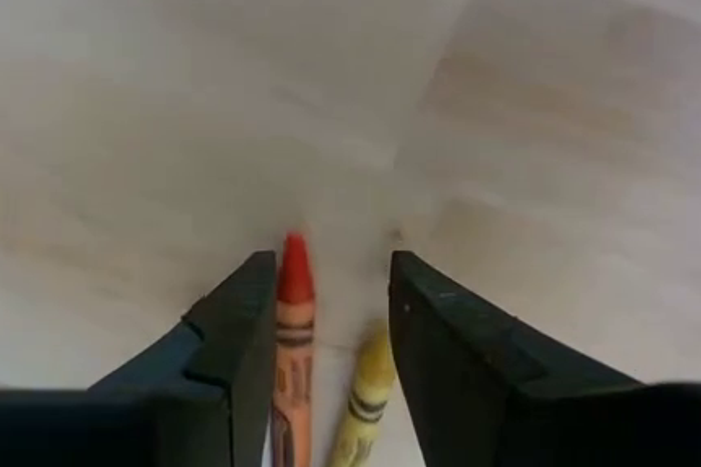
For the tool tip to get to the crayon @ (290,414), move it 1.1 cm left, 3.5 cm down and 0.1 cm forward.
